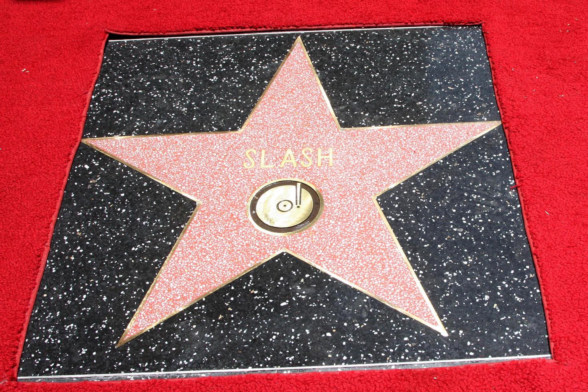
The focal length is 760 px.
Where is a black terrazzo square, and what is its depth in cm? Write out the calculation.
Position in the image: (319, 306)
Opposite edges: (52, 249), (517, 195)
Span in the image = √((517 - 52)² + (249 - 195)²) = 468 px
Actual span ≈ 91.6 cm
Depth = focal length × actual span / span in the image = 760 × 91.6 / 468 = 148.8 cm
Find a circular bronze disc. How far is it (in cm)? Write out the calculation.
Position in the image: (285, 206)
Opposite edges: (247, 213), (322, 200)
Span in the image = √((322 - 247)² + (213 - 200)²) = 76 px
Actual span ≈ 15.2 cm
Depth = focal length × actual span / span in the image = 760 × 15.2 / 76 = 152.0 cm
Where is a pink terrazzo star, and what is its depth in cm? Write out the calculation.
Position in the image: (339, 185)
Opposite edges: (122, 261), (498, 123)
Span in the image = √((498 - 122)² + (261 - 123)²) = 401 px
Actual span ≈ 82.1 cm
Depth = focal length × actual span / span in the image = 760 × 82.1 / 401 = 155.6 cm
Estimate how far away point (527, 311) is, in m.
1.375
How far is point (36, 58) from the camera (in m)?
1.903
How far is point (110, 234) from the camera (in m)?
1.533
